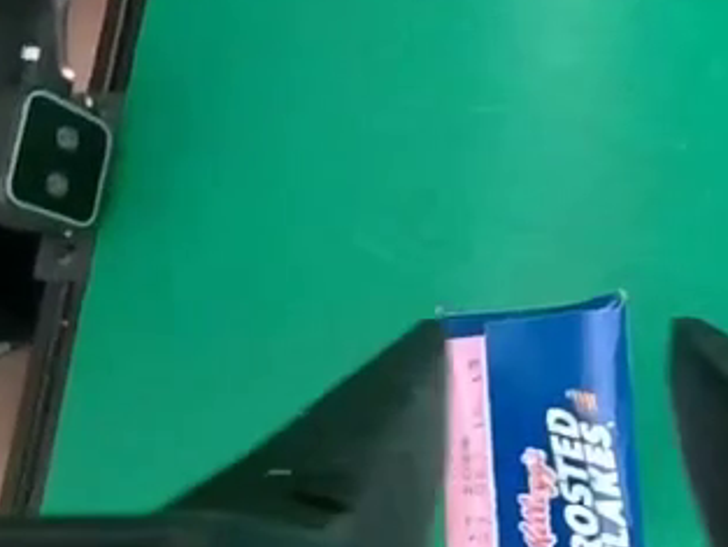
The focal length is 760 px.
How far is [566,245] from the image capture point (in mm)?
271

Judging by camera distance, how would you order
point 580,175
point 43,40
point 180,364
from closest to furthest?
point 580,175, point 180,364, point 43,40

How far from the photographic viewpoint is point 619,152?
0.272 metres

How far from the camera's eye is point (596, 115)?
0.278 meters

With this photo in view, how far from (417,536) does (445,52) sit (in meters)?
0.248

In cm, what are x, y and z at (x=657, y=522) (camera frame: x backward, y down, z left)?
(-24.3, 8.3, -9.7)

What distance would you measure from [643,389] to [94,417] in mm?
205

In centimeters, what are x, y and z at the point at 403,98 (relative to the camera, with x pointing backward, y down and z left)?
(-30.3, -7.0, -1.6)

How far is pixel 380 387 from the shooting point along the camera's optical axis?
0.083 m

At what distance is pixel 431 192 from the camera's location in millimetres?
291

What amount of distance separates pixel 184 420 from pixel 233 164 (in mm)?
101

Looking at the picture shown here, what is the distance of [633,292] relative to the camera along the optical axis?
0.855 ft

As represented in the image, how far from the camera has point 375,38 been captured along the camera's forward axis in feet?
1.024

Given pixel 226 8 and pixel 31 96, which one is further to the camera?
pixel 226 8

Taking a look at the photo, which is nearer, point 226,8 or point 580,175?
point 580,175

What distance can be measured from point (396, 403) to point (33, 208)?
9.44 inches

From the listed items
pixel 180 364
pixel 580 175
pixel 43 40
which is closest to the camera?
pixel 580 175

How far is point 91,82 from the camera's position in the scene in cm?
33.8

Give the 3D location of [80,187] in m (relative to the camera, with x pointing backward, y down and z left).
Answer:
(-0.306, -0.033, 0.104)

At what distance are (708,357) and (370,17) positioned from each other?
0.853 feet

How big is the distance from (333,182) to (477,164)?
0.188 ft

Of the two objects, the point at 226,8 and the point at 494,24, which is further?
the point at 226,8

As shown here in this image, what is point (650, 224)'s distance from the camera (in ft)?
0.864
